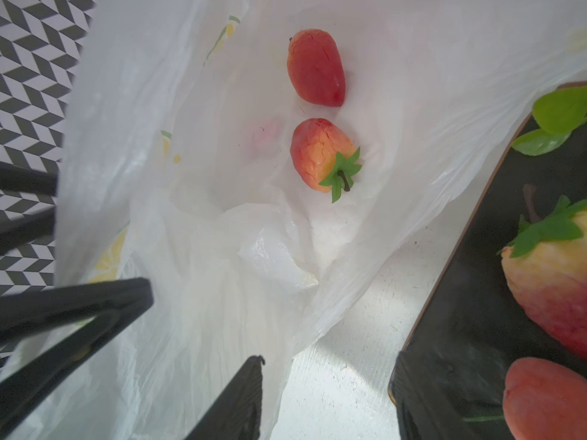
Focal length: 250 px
The red fake fruit at (315, 70), compared to the dark tray at (472, 332), appears on the left side in the image.
If the dark tray at (472, 332) were picked up and set down at the large strawberry at (323, 150), it would have traveled across the image to the left.
the depth move for the red fake fruit at (315, 70) to reach the dark tray at (472, 332), relative to the camera, is closer
